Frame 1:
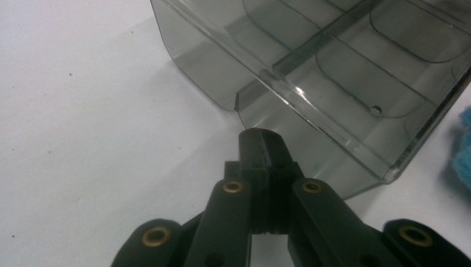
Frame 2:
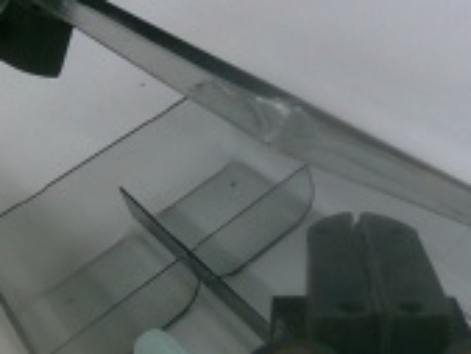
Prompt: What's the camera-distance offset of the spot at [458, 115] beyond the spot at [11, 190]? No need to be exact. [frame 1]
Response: Approximately 3 cm.

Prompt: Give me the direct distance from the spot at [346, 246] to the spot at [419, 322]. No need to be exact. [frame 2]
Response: I get 2 cm.

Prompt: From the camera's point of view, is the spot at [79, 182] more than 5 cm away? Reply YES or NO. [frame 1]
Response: YES

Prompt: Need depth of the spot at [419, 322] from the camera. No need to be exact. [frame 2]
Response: The depth is 7 cm.

